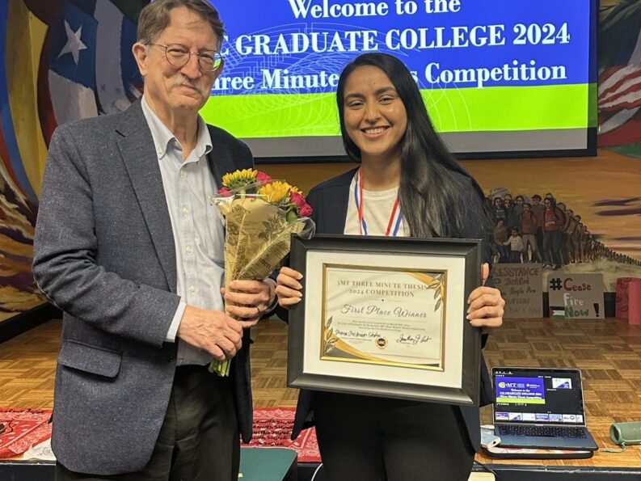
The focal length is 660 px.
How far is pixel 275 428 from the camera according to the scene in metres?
3.06

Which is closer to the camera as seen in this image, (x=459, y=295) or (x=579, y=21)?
(x=459, y=295)

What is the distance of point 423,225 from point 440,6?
3676 millimetres

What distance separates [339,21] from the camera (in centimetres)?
478

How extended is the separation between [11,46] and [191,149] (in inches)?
171

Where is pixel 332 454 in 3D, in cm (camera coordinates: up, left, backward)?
(-49, -3, -150)

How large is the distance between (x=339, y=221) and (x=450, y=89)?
3.54 m

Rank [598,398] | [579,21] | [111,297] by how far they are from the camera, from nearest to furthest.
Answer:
[111,297] → [598,398] → [579,21]

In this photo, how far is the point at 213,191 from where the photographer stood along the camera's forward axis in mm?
1513

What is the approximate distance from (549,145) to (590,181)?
630 millimetres

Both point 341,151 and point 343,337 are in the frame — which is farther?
point 341,151

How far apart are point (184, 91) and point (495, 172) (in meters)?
4.16

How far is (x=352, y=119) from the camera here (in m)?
1.50

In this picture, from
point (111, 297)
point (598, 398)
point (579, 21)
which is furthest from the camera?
point (579, 21)

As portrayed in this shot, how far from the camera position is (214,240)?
1.46 m

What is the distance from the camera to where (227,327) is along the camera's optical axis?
53.1 inches

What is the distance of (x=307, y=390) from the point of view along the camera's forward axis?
5.00ft

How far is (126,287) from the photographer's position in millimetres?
1323

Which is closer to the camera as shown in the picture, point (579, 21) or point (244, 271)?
point (244, 271)

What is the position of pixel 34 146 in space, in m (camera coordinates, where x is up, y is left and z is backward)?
(0.76, 2.32, -5.46)

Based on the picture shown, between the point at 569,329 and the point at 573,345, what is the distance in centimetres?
45

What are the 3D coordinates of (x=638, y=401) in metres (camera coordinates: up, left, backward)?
(-0.81, -1.61, -3.26)

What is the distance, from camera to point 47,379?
3981 mm
